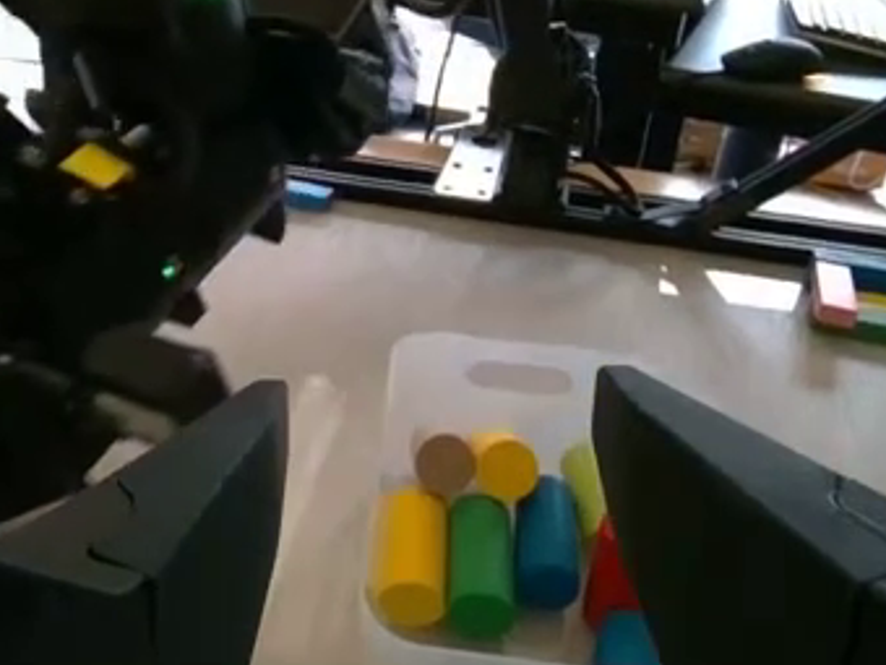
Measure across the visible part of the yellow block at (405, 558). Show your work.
Actual span ~ 3.2 cm
Edges: (373, 558), (444, 558)
Apparent span = 444 - 373 = 71 px
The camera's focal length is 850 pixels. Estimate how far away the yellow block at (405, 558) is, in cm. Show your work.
Distance from the camera = focal length * actual span / apparent span = 850 * 3.2 / 71 = 38.3 cm
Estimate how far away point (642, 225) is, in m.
0.730
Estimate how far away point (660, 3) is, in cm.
94.3
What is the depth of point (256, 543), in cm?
8.6
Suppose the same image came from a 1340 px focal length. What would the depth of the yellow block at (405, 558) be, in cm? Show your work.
Distance from the camera = focal length * actual span / apparent span = 1340 * 3.2 / 71 = 60.4 cm
